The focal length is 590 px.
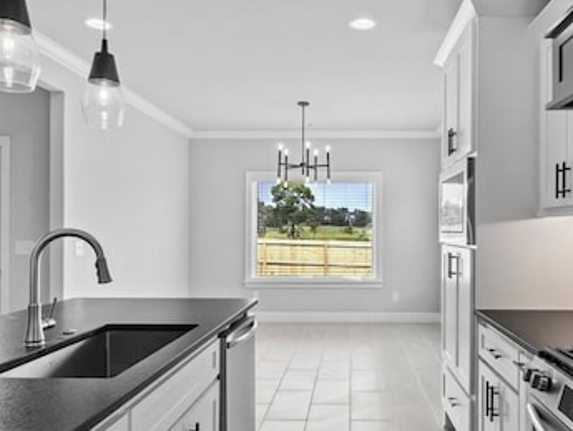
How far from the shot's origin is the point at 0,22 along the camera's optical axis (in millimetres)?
2017

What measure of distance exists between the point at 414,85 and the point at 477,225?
3.20m

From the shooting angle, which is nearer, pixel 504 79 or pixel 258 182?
pixel 504 79

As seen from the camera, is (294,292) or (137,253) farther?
(294,292)

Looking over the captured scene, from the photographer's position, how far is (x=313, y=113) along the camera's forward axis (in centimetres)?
740

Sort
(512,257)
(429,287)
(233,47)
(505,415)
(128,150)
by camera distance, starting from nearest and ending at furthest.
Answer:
(505,415), (512,257), (233,47), (128,150), (429,287)

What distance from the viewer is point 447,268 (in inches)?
142

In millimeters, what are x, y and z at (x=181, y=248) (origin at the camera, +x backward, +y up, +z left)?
(-8441, -483, 1444)

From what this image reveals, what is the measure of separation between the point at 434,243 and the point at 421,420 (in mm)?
4707

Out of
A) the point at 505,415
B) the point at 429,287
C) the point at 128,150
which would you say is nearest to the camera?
the point at 505,415

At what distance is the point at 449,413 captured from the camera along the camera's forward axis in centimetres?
352

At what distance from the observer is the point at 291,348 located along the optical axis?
6.48 meters

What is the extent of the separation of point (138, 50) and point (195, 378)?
3.59 metres

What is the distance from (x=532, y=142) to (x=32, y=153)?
4.17 meters

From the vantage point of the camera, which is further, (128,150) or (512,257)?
(128,150)

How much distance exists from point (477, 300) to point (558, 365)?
50.0 inches

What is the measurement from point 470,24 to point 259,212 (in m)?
5.90

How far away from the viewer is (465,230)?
10.1 ft

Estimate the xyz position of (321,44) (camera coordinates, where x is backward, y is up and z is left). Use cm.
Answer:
(-470, 131, -28)

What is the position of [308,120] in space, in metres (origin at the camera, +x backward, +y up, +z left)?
(-7.87, 1.22, -0.30)

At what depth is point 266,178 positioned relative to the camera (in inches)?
344

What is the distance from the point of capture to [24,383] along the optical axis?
4.89 ft

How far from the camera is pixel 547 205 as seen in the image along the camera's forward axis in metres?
2.77
